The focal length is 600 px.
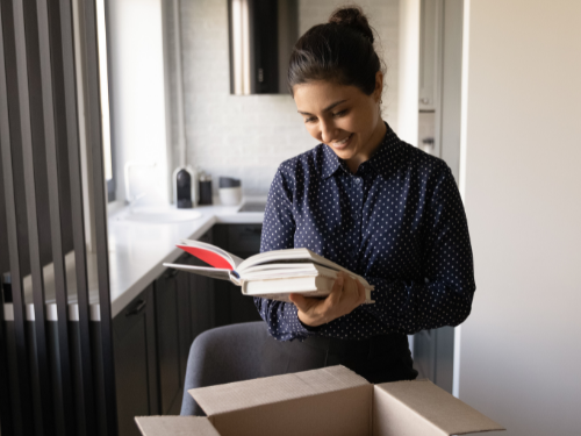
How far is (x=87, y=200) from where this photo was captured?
8.30 ft

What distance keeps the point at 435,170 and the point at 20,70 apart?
1.06m

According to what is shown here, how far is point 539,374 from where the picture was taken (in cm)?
187

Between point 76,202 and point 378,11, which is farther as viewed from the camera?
point 378,11

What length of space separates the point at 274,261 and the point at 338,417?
9.7 inches

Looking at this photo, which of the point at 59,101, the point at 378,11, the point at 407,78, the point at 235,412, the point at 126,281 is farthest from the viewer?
the point at 378,11

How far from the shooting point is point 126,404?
6.14ft

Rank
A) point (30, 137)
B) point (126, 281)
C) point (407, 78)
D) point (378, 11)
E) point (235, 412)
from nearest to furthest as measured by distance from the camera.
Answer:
point (235, 412) < point (30, 137) < point (126, 281) < point (407, 78) < point (378, 11)

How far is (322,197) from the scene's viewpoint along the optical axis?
1.29 metres

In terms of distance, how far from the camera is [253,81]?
3.70m

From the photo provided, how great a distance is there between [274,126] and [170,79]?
2.42ft

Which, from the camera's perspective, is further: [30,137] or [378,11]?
[378,11]

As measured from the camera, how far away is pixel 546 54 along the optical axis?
173 centimetres

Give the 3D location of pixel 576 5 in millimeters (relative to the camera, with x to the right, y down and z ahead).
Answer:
(830, -616, 1703)

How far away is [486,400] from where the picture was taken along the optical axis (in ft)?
6.29

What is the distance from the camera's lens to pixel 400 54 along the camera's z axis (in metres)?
3.79

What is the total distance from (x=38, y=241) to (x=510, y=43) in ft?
4.73

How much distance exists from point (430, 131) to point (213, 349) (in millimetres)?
1651

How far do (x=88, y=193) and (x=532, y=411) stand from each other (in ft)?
5.99

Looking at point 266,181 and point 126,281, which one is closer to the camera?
point 126,281

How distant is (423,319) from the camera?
1176 millimetres

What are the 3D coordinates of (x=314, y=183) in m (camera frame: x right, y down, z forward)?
(0.05, -0.08, 1.30)

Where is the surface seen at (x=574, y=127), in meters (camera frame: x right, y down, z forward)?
(0.85, -0.27, 1.75)
